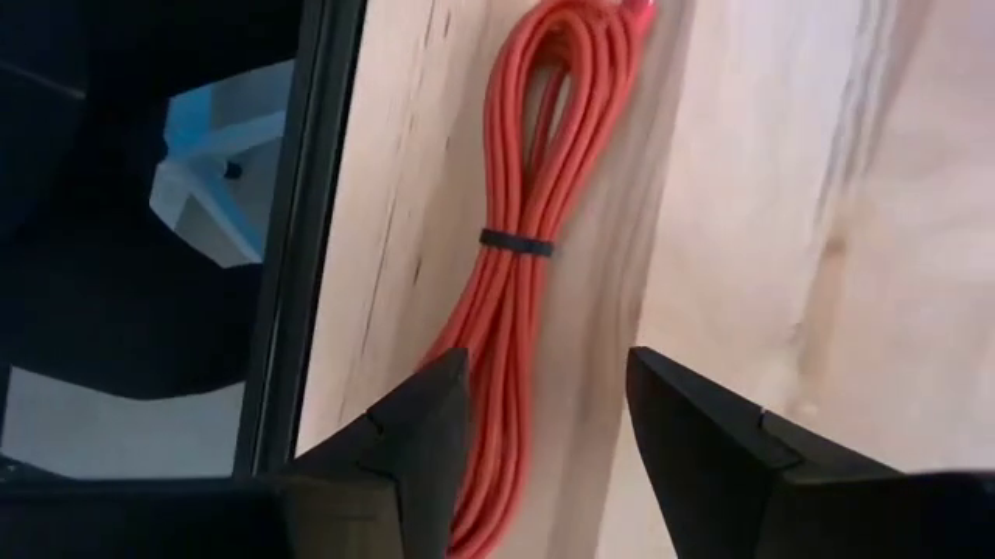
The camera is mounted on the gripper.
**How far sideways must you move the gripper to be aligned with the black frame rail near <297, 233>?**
Left 7.3 cm.

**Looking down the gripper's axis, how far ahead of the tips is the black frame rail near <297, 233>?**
4.9 cm.

